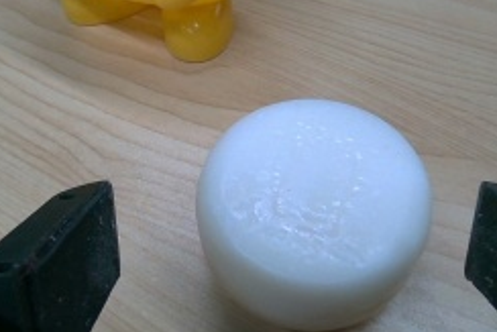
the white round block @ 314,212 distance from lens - 11.3 centimetres
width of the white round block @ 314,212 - 6.1 centimetres
